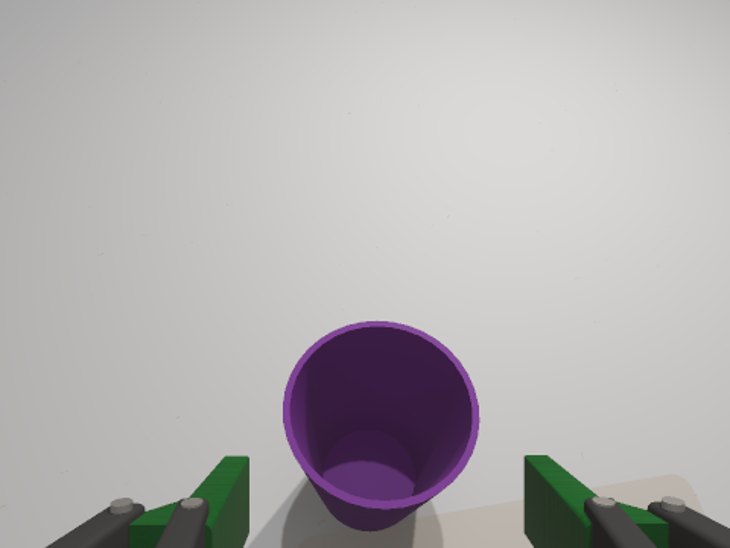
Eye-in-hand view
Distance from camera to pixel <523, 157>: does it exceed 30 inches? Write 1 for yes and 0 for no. 0
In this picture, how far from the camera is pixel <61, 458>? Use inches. approximately 12.6 inches
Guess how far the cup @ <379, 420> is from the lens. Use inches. approximately 12.8 inches
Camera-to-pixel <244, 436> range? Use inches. approximately 13.1 inches
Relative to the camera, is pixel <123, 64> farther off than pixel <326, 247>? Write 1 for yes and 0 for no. 1
